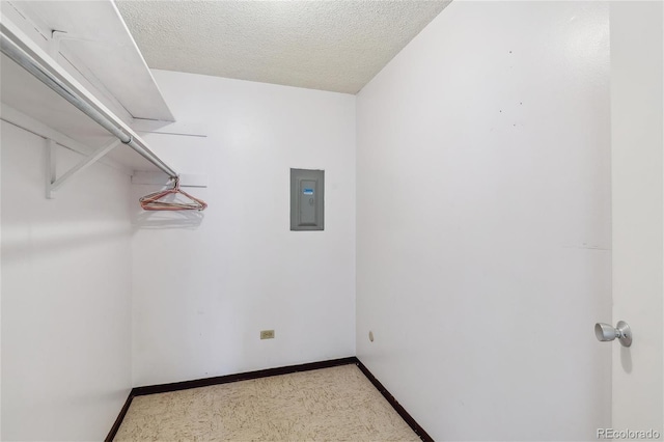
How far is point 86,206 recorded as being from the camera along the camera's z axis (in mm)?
1556

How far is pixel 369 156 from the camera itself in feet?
8.43

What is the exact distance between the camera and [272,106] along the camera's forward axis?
262cm

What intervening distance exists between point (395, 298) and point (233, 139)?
1864 mm

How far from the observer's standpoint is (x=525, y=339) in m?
1.20

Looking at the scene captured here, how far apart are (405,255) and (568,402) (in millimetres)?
1131

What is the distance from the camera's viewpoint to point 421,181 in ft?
6.14

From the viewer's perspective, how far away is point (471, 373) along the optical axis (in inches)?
58.3

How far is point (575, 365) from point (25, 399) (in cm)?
197

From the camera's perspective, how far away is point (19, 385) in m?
1.03

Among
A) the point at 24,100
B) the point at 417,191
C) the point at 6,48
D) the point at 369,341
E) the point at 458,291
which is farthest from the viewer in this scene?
the point at 369,341

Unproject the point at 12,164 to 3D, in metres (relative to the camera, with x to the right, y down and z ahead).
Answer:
(-1.13, -0.20, 1.04)

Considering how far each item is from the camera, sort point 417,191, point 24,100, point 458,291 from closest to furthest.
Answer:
point 24,100, point 458,291, point 417,191

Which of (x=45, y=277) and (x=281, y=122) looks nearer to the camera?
(x=45, y=277)

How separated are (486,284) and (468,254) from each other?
6.8 inches

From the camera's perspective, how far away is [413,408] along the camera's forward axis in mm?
1942

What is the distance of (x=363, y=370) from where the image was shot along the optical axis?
266 cm

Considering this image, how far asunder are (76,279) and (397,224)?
1.89 m

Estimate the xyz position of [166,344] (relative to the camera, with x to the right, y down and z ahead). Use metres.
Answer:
(-1.34, 1.01, 2.38)

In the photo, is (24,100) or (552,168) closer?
(24,100)

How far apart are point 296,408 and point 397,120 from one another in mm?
2228

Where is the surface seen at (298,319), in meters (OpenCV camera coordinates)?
(-0.31, 0.90, 2.70)

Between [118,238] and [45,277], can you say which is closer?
[45,277]
